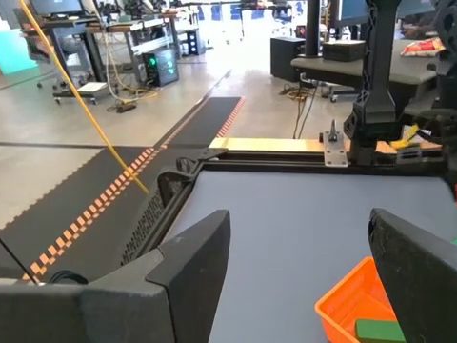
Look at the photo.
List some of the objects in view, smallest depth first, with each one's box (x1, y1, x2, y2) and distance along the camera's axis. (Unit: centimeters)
1. orange plastic basket: [315, 257, 396, 343]; 40.0 cm
2. black box: [270, 37, 305, 82]; 416.6 cm
3. black computer tower: [143, 49, 179, 87]; 436.6 cm
4. black computer tower: [179, 29, 207, 56]; 538.0 cm

